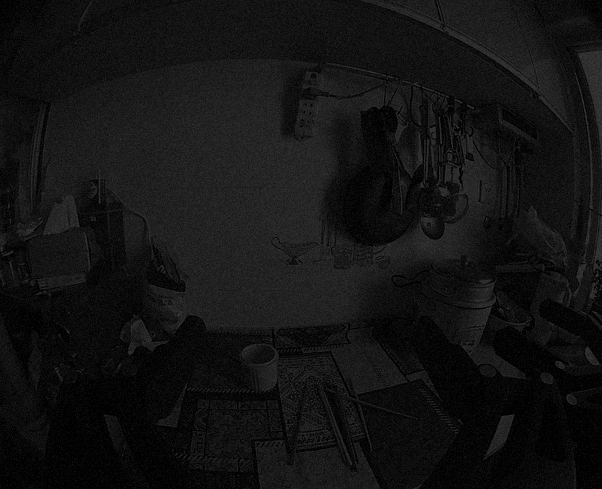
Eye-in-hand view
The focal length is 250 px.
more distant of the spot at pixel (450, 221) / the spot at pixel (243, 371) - the spot at pixel (450, 221)
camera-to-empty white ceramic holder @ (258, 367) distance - 19.6 inches
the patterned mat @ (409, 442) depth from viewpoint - 13.8 inches
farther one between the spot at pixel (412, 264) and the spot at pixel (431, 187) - the spot at pixel (412, 264)
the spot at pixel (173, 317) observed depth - 22.2 inches
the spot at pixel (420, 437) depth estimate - 14.1 inches
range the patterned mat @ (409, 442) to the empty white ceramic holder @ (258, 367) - 14.9 inches
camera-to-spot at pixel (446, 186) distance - 24.8 inches
